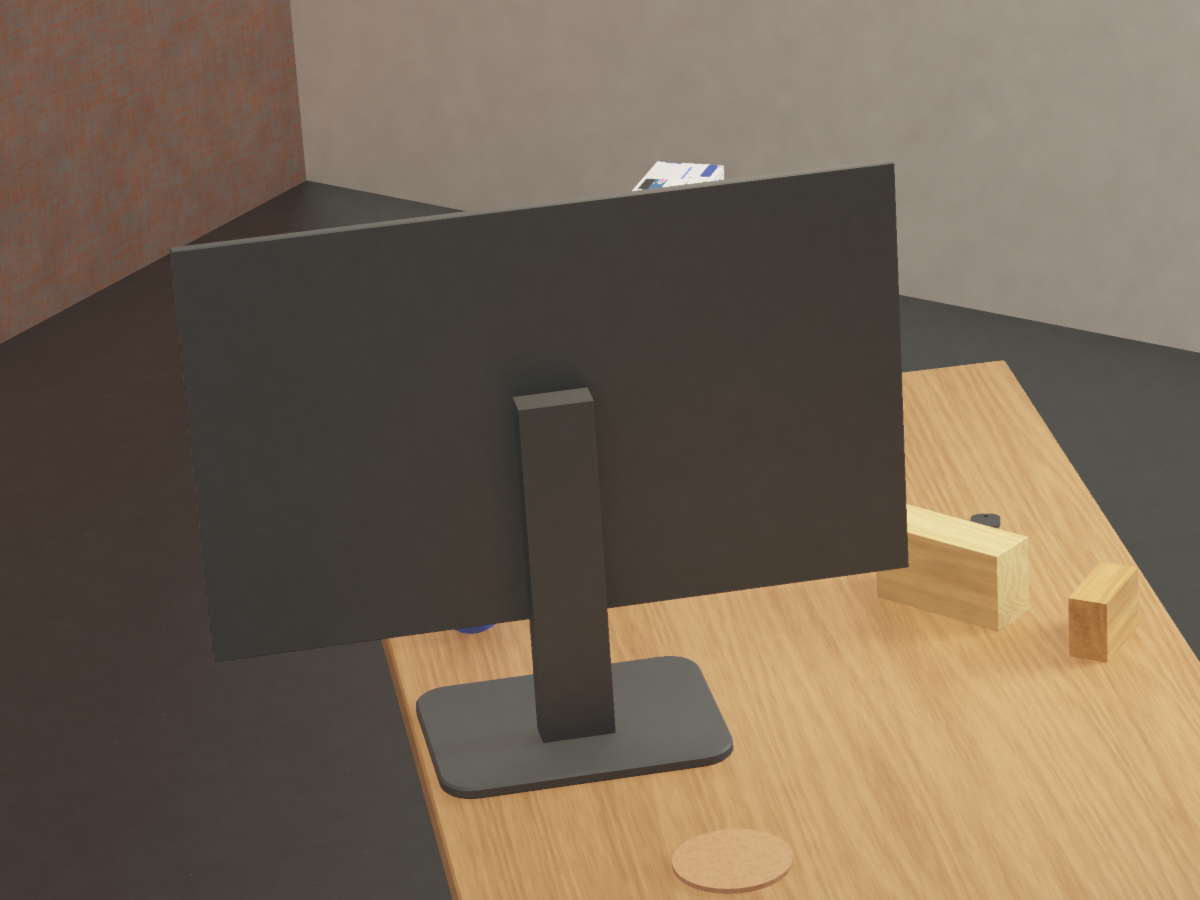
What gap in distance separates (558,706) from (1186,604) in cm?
228.8

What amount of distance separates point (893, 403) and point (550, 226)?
0.300 meters

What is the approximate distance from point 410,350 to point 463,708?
0.320 m

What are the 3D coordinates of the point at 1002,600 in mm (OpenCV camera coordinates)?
(311, 116, 3476)

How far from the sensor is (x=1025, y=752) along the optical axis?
330.1 centimetres

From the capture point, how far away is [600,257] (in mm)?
3222

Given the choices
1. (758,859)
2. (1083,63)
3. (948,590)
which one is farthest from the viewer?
(1083,63)

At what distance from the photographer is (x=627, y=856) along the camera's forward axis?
319.6 centimetres

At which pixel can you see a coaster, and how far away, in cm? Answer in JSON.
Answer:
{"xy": [732, 861], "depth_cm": 317.2}

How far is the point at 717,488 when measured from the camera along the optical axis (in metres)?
3.312

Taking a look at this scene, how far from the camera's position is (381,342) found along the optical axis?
126.64 inches

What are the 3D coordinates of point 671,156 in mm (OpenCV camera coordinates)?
(105, -430, 6591)

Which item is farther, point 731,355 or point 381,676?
point 381,676

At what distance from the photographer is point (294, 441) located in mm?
3235

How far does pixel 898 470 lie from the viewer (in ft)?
10.935

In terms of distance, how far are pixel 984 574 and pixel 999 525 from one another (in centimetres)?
18.8

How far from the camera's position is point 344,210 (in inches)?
271.29

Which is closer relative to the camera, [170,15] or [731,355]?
[731,355]
